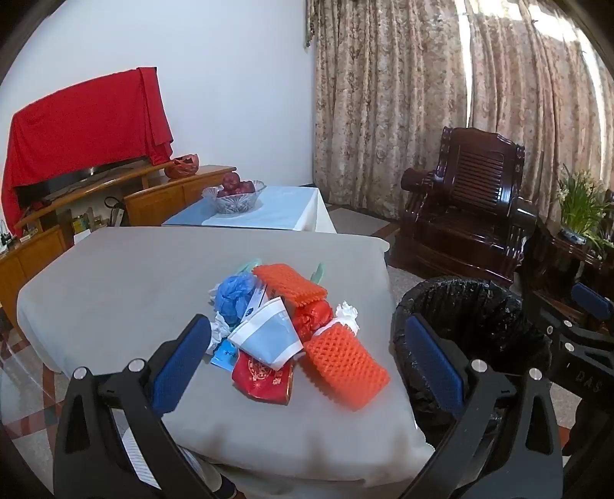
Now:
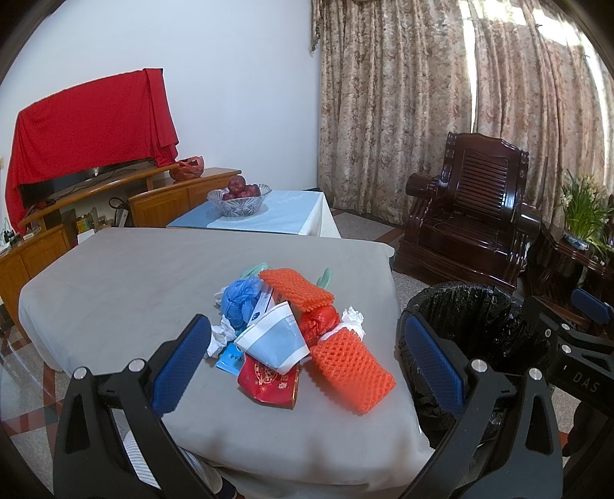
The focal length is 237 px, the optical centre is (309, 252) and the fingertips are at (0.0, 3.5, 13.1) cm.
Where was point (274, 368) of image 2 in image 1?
[268, 364]
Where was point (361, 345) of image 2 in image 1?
[355, 340]
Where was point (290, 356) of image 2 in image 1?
[283, 352]
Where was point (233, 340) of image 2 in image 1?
[227, 336]
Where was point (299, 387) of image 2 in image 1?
[293, 383]
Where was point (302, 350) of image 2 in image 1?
[296, 345]
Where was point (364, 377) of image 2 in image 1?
[358, 372]
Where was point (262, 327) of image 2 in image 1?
[255, 322]
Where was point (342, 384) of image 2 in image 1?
[336, 379]
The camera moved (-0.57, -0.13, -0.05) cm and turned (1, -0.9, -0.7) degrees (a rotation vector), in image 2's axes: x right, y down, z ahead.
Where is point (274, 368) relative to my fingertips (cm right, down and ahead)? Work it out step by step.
Same point in image 1: (268, 364)
Lens distortion: small
With the camera's turn undone = (268, 364) rotated by (-1, 0.9, 0.7) degrees = (270, 368)
Shift in x = 270 - 274 = -4 px, too small to triangulate
Estimated depth: about 26.1 cm
Right of the camera: about -4.2 cm
Down from the camera: about 14.1 cm
Offset = (right, down, depth) - fingertips = (-4.2, 14.1, 26.1) - (0.0, 3.5, 13.1) = (-4.2, 10.6, 13.0) cm
Between the fingers? no
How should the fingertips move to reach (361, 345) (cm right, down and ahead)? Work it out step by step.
Same point in image 1: (355, 340)
Lens distortion: small
With the camera's turn undone = (355, 340) rotated by (-1, 0.9, 0.7) degrees = (358, 346)
Shift in x = 358 - 361 = -3 px, too small to triangulate
Estimated depth: about 29.5 cm
Right of the camera: about 7.0 cm
Down from the camera: about 12.5 cm
Offset = (right, down, depth) - fingertips = (7.0, 12.5, 29.5) - (0.0, 3.5, 13.1) = (7.0, 9.0, 16.4) cm
Between the fingers? no
